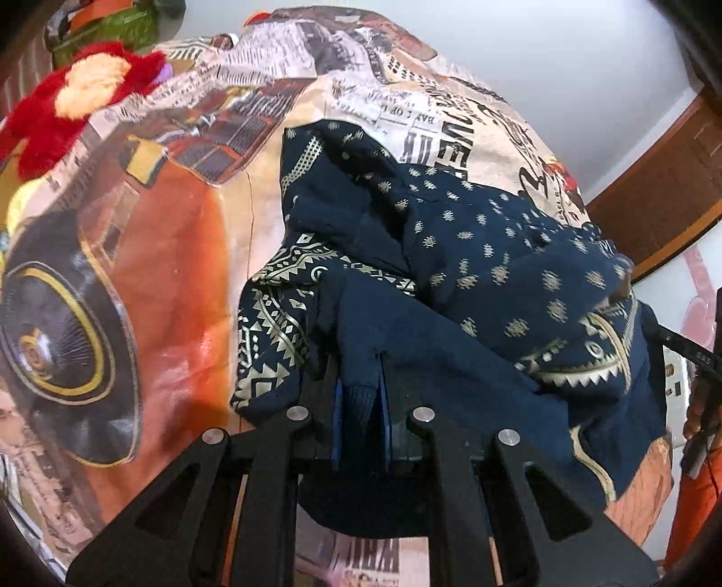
1. Where along the depth axis is the newspaper-and-car print bedspread seen at (181, 271), counting from the camera? Round it.
Approx. 6 in.
2. what is distance between the navy garment seen at (474, 253) and the spot at (329, 62)
Round it.
Approx. 16 in.
3. Next, the distance between the newspaper-and-car print bedspread seen at (181, 271) and the spot at (559, 351). Round it.
Approx. 9 in.
4. Next, the distance between the spot at (180, 234) and the spot at (473, 382). Round it.
Approx. 7 in.
5. How far off is the spot at (432, 373) from whoever took this picture? Round it.
Approx. 5 in.
